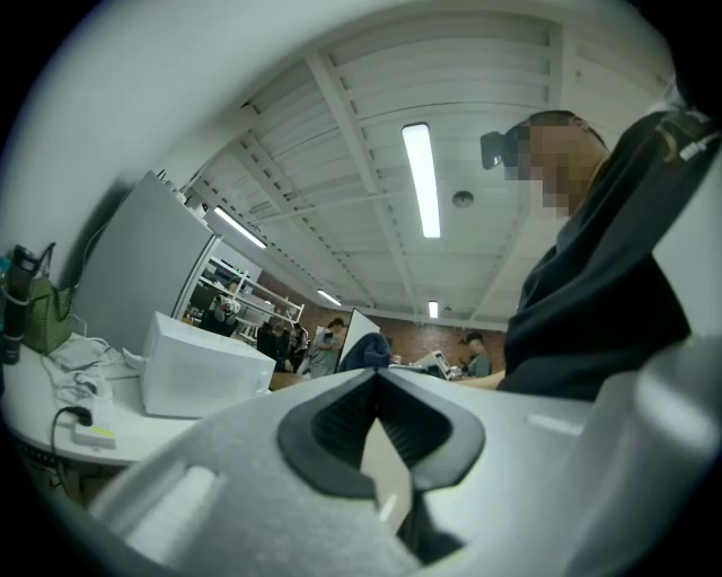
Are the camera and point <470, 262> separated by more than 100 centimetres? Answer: Yes.
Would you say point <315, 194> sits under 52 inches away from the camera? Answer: No.
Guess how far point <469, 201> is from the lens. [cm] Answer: 128.2
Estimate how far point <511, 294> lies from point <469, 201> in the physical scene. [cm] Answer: 302.1
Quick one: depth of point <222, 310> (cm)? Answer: 169.7
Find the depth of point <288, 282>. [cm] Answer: 434.5
